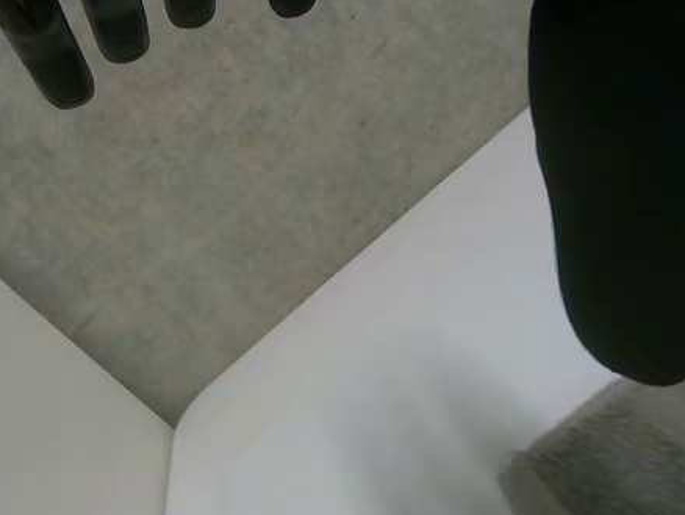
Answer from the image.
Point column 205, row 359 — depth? 59 centimeters or so.
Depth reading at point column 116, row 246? It's roughly 54 centimeters from the lens.
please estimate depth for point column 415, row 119 About 55 centimeters.
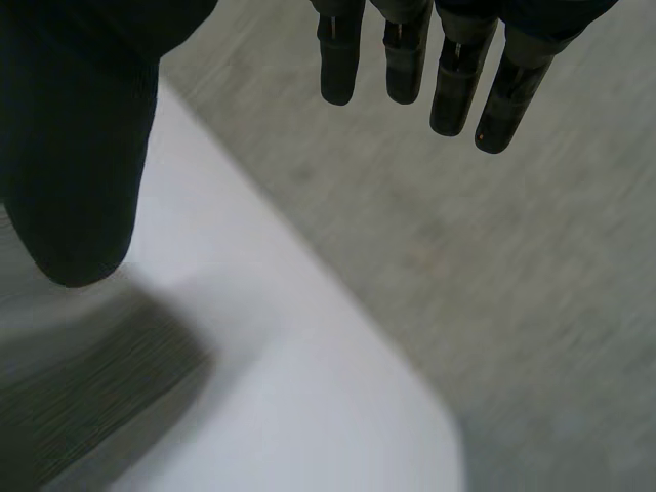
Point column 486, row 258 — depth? 56 centimeters or so.
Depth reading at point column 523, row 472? It's roughly 61 centimeters from the lens.
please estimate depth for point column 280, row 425 About 29 centimeters.
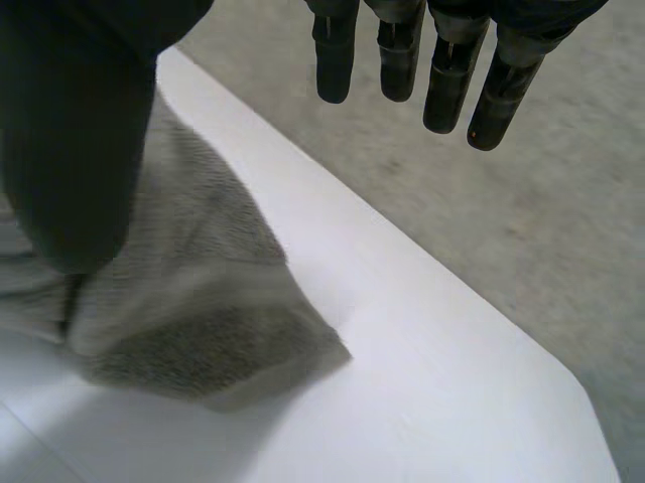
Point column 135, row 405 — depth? 21 centimeters or so.
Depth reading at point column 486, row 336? It's roughly 53 centimeters from the lens.
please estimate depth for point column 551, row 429 About 44 centimeters.
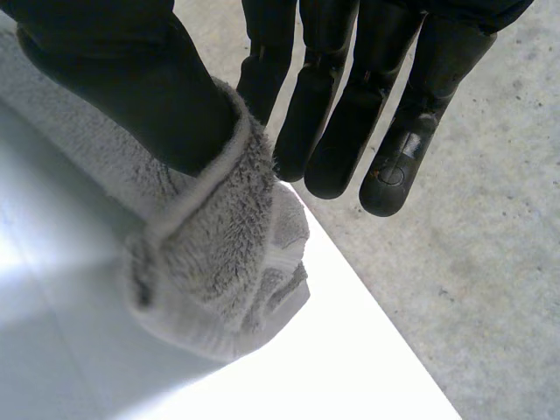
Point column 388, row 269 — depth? 63 centimeters or so.
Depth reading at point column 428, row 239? It's roughly 61 centimeters from the lens.
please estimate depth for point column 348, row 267 About 64 centimeters.
